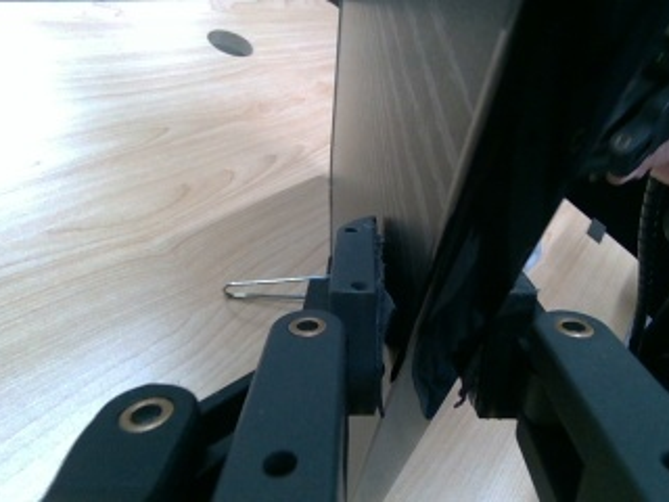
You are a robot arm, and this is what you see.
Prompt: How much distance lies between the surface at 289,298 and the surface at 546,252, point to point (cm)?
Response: Around 30.7 cm.

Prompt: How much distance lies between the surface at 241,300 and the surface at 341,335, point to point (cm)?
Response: Around 24.5 cm.

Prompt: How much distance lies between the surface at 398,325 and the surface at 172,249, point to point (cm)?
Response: Around 25.6 cm.

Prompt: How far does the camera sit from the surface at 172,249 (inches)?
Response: Around 12.4 in.

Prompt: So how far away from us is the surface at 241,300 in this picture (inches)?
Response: Around 12.2 in.

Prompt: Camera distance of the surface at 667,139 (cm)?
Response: Around 17.3 cm.

